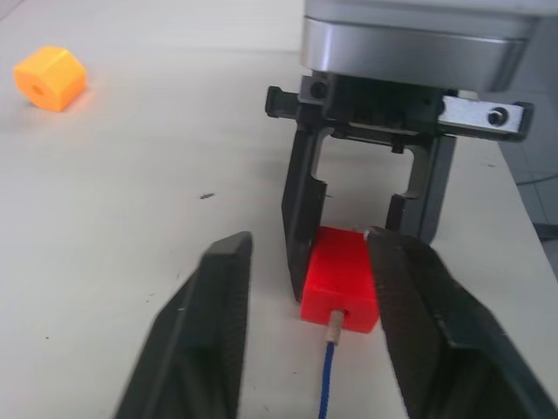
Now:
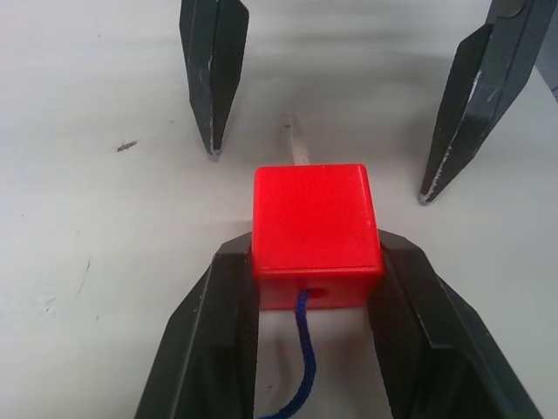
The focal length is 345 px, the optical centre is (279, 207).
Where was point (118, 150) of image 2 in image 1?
[200, 198]
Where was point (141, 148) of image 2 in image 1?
[217, 199]
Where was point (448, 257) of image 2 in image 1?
hidden
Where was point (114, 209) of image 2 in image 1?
[196, 240]
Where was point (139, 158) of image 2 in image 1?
[215, 205]
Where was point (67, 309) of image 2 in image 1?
[161, 303]
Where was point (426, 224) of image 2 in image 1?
hidden
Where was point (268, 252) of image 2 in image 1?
[304, 282]
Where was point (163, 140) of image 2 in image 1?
[233, 195]
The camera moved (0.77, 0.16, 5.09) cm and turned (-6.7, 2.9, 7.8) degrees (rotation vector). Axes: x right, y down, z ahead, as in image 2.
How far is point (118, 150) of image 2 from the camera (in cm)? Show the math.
In image 1: (200, 198)
Lens distortion: small
Without the rotation = (200, 198) rotated by (6.7, -2.9, -7.8) degrees = (177, 169)
Disparity in x = 177 − 118 = 59 px
Pixels from centre = 177 − 279 = -102 px
Depth = (focal length × move right − pixels from centre × move ahead) ÷ disparity = (345 × 0.77 − (-102) × 5.09) ÷ 59 = (265.65 − (-519.18)) ÷ 59 = 784.83 ÷ 59 = 13.3 cm
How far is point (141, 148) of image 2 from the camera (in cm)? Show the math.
In image 1: (217, 199)
Lens distortion: small
Without the rotation = (217, 199) rotated by (6.7, -2.9, -7.8) degrees = (195, 168)
Disparity in x = 195 − 141 = 54 px
Pixels from centre = 195 − 279 = -84 px
Depth = (focal length × move right − pixels from centre × move ahead) ÷ disparity = (345 × 0.77 − (-84) × 5.09) ÷ 54 = (265.65 − (-427.56)) ÷ 54 = 693.21 ÷ 54 = 12.8 cm
